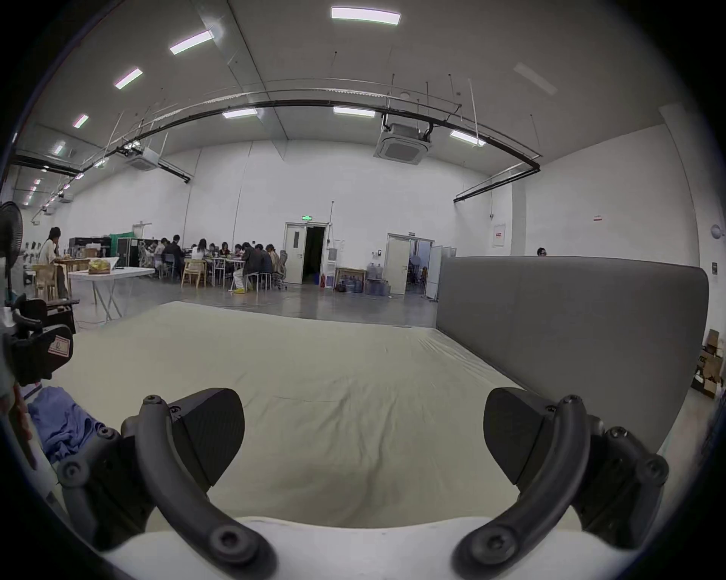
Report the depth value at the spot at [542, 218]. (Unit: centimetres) 554.7cm.
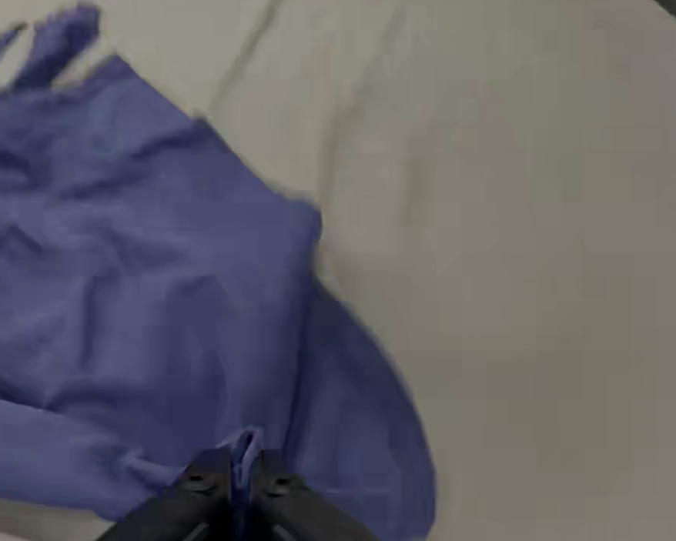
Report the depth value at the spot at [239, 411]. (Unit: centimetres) 16.3cm.
